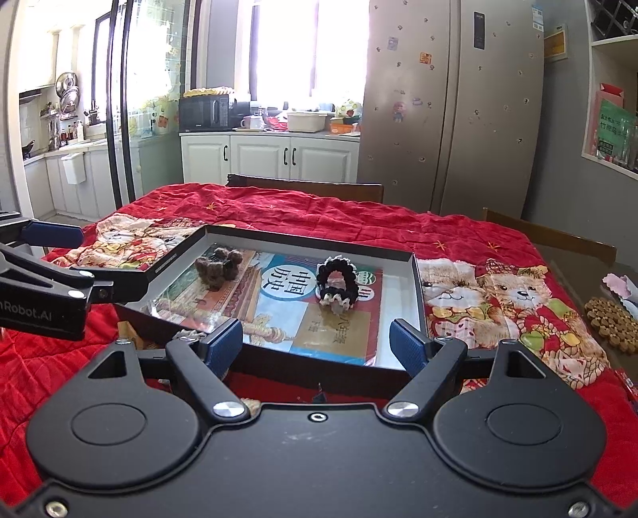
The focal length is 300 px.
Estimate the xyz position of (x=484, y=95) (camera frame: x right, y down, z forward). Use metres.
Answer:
(0.792, -0.735, 1.102)

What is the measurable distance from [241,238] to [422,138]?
1.163 meters

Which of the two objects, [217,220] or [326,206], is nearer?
[217,220]

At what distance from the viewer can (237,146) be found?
6.228 feet

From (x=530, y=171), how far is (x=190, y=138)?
7.252ft

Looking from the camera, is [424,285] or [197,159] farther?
[197,159]

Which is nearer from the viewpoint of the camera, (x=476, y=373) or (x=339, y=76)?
(x=476, y=373)

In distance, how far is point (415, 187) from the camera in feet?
4.569

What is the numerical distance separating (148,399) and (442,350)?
0.276ft

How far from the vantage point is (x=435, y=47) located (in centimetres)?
106.0

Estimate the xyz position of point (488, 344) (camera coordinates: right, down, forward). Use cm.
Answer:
(19.6, 10.7, 28.8)

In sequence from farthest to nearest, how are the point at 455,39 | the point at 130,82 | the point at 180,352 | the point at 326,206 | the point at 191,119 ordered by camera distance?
the point at 191,119, the point at 130,82, the point at 455,39, the point at 326,206, the point at 180,352

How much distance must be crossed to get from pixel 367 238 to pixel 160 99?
216.8 centimetres

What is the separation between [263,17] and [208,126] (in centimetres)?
107.3

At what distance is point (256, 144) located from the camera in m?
1.865

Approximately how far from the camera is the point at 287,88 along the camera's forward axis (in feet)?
6.875

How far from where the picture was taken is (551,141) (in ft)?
3.430

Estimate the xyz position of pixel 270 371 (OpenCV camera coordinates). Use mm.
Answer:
(-41, 105, 242)

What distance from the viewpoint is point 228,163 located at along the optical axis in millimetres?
1973

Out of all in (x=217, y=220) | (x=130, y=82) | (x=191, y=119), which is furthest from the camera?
(x=191, y=119)

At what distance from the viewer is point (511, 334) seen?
0.980 ft

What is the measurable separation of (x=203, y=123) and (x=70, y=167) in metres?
1.560

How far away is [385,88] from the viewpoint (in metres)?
1.217
